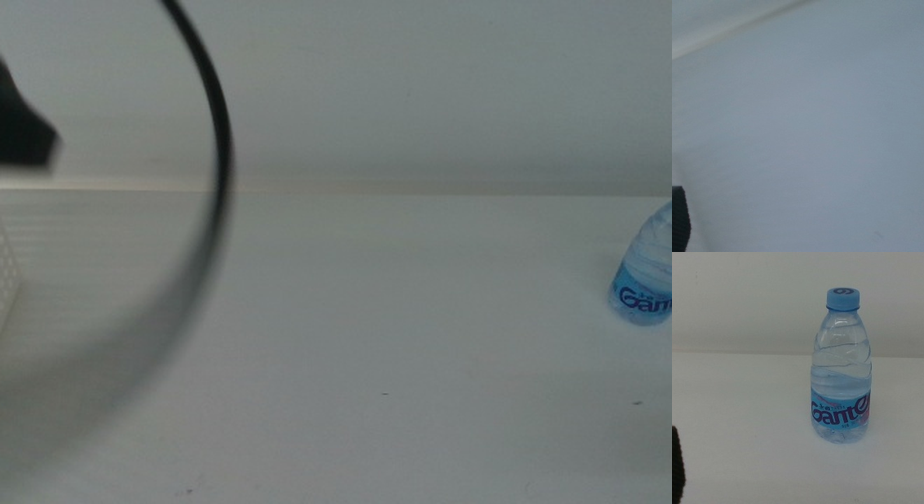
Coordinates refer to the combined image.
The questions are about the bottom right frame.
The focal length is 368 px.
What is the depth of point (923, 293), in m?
0.598
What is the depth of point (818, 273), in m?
0.598
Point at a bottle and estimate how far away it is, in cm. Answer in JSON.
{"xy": [843, 365], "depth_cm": 34.8}
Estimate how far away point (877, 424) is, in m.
0.433
